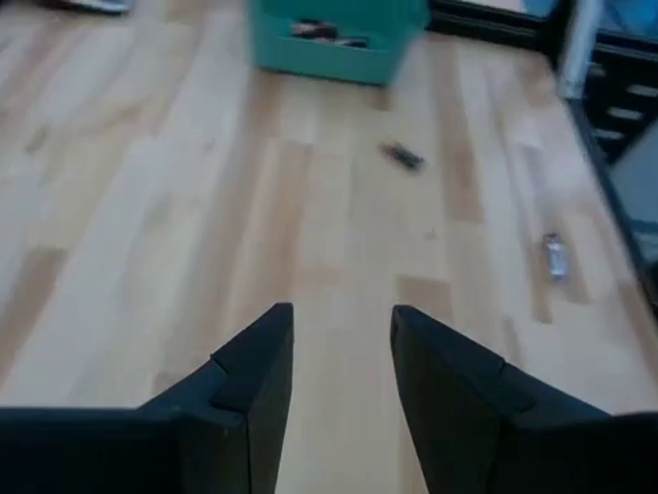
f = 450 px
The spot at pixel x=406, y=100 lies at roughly 22 inches from the camera.
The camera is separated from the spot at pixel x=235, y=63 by 21 inches.
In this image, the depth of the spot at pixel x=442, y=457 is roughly 3 inches.
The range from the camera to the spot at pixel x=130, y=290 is 13 inches.
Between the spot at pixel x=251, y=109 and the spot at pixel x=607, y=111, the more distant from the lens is the spot at pixel x=607, y=111.
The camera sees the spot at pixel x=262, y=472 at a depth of 3 inches.
